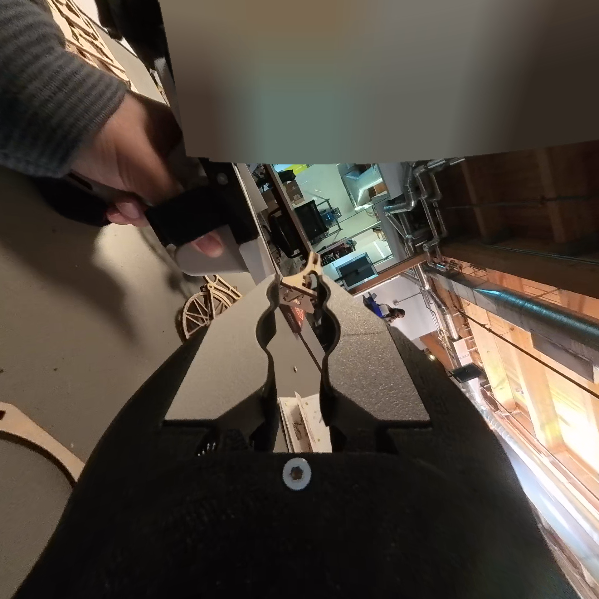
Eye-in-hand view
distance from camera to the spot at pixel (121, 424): 63 millimeters
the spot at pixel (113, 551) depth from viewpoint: 41 millimeters
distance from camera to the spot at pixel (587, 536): 3937 millimeters
